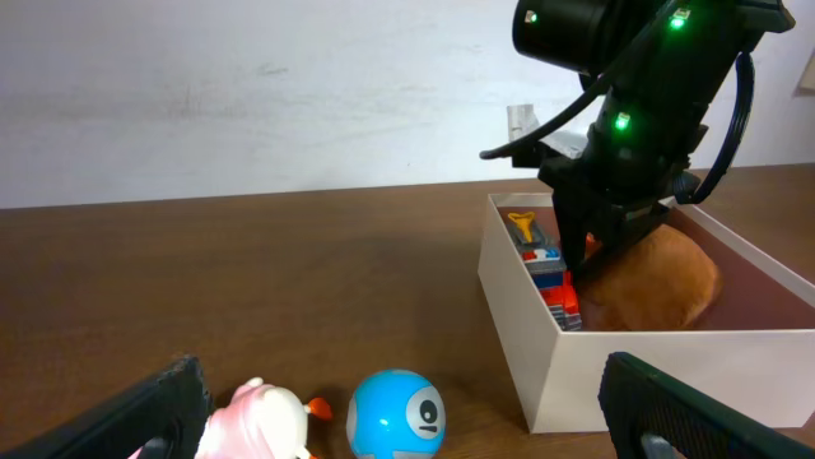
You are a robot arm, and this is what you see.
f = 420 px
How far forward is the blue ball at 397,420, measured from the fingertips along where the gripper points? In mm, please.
85
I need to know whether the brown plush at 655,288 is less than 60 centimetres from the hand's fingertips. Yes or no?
yes
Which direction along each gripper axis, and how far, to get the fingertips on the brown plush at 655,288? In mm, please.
right by 192, down by 109 and forward by 197
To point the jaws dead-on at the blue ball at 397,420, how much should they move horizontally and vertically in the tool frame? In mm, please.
left by 5 and down by 119
